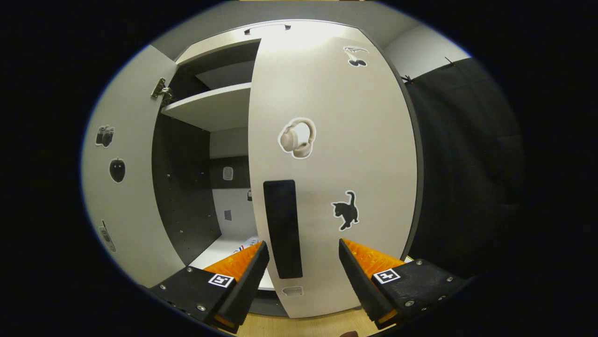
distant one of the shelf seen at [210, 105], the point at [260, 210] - The shelf seen at [210, 105].
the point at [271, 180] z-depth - 0.170 metres.
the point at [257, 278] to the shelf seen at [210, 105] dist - 0.355 metres.
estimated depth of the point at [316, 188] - 0.175 metres.
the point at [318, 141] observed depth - 0.173 metres.
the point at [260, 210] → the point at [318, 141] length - 0.116 metres.
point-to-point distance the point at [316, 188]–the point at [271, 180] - 0.054 metres.
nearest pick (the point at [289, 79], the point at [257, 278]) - The point at [257, 278].
